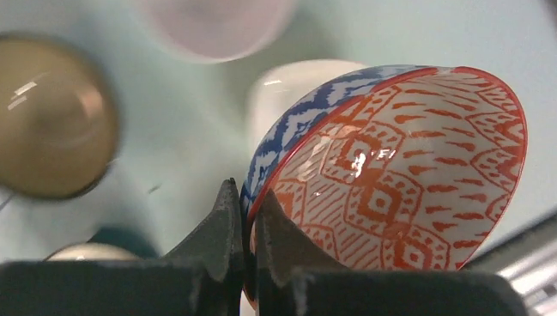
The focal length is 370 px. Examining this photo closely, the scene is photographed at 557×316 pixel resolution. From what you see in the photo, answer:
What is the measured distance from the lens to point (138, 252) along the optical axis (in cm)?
36.3

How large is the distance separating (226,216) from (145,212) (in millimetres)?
274

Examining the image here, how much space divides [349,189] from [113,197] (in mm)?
261

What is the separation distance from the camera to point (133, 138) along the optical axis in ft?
1.07

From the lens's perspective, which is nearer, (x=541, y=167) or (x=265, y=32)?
(x=265, y=32)

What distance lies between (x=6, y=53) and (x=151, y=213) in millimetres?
180

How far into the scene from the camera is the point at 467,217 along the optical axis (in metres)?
0.17

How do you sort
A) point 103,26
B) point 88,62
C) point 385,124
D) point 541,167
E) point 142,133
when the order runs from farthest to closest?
point 541,167 → point 142,133 → point 103,26 → point 88,62 → point 385,124

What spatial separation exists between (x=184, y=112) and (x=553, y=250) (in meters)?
0.39

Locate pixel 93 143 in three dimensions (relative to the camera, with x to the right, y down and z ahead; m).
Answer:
(-0.145, -0.011, 0.281)

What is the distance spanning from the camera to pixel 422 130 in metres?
0.16

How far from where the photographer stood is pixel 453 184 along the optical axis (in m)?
0.17

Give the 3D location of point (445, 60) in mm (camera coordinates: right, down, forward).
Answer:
(144, -84, 326)

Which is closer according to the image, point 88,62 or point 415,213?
point 415,213

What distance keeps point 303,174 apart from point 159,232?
0.826 ft

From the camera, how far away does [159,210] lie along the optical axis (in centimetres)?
35.1

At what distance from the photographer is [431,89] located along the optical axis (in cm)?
14.4

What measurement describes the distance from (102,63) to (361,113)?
0.25 meters

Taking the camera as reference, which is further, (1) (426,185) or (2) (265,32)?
(2) (265,32)

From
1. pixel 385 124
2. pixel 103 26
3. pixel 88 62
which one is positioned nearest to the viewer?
pixel 385 124

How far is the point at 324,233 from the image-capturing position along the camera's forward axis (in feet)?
0.53

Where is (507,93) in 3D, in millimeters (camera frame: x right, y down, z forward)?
(85, -24, 142)

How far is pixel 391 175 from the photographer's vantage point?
0.541 feet
